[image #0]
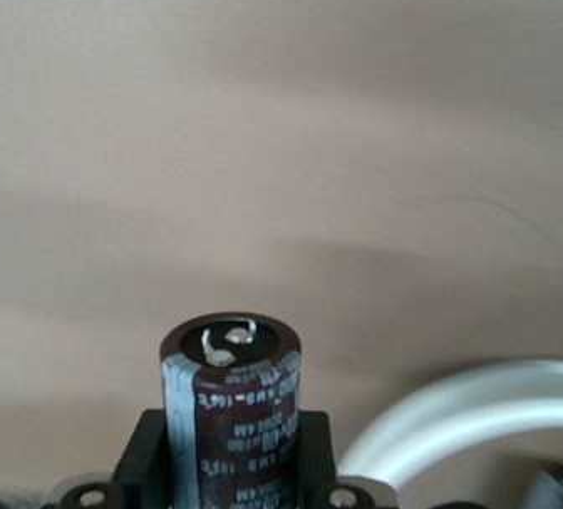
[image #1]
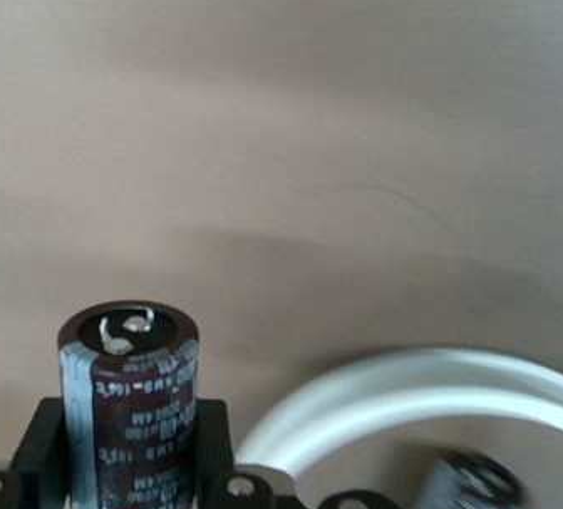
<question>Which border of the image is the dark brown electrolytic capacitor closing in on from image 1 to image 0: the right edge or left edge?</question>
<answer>Right edge</answer>
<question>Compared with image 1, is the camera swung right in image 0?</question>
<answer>No</answer>
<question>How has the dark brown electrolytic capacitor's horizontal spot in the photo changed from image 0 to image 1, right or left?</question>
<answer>Left</answer>
